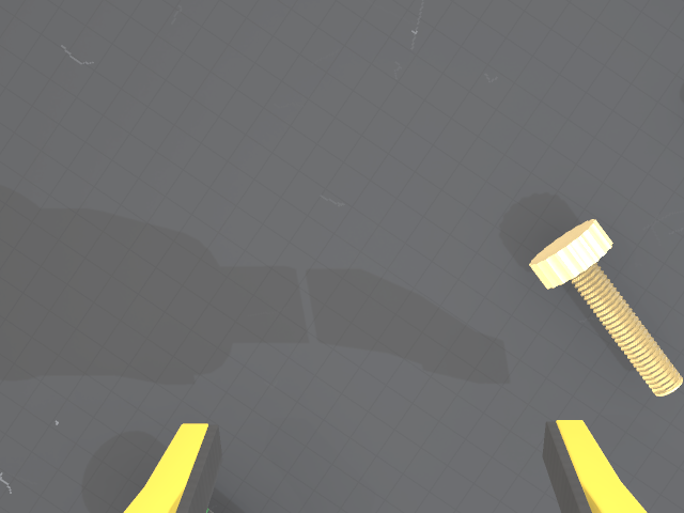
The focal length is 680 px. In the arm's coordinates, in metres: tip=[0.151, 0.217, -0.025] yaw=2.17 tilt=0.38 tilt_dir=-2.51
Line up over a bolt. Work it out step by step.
Bolt: pixel (605, 300)
Spot straight below the gripper: (383, 412)
Gap right in the image ≈ 0.053 m
Gap up in the image ≈ 0.029 m
Image right, in the arm's axes = (cos(yaw), sin(yaw)) = (cos(2.17), sin(2.17)) = (-0.564, 0.826)
Image up, in the arm's axes = (-sin(yaw), cos(yaw)) = (-0.826, -0.564)
Move = gap right × image right + gap up × image up = 0.053 × (-0.564, 0.826) + 0.029 × (-0.826, -0.564) = (-0.054, 0.027) m
New position = tip + move = (0.151, 0.217) + (-0.054, 0.027) = (0.097, 0.244) m
Length of the move = √((-0.054)² + 0.027²) = 0.060 m
Already lined up (within 0.02 m)? 0.060 ≥ 0.02, so no
